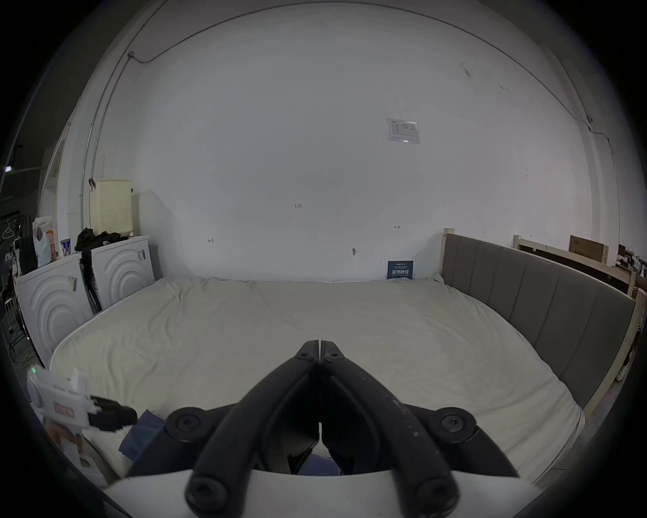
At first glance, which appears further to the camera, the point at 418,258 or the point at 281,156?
the point at 418,258

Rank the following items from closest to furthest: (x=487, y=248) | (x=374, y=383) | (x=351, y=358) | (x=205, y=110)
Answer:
1. (x=374, y=383)
2. (x=351, y=358)
3. (x=487, y=248)
4. (x=205, y=110)

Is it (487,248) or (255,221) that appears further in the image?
(255,221)

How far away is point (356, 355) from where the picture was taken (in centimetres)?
51.4

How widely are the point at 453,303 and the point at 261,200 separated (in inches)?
47.68

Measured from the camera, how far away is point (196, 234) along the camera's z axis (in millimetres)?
1191

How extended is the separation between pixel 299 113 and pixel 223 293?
1.184 meters

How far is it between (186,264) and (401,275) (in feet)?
5.197

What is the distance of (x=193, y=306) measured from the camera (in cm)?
76.6

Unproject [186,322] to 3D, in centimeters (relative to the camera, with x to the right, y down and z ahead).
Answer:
(-56.6, 26.0, 63.0)

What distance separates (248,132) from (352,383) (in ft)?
4.597

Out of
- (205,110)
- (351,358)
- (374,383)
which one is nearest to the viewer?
(374,383)

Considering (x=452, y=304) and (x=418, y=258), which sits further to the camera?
(x=418, y=258)

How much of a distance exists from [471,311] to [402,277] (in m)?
0.579

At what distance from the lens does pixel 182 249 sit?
1.222m

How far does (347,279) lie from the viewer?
1221 mm

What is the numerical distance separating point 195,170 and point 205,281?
80.5 cm

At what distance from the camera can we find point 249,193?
1.118 metres

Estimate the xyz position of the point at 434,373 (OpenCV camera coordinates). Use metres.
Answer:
(0.299, 0.307, 0.401)

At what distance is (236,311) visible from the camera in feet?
2.514

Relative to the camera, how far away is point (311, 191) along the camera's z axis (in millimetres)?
1107

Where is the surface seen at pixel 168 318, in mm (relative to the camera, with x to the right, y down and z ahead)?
(-678, 259, 629)

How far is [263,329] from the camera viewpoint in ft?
2.117
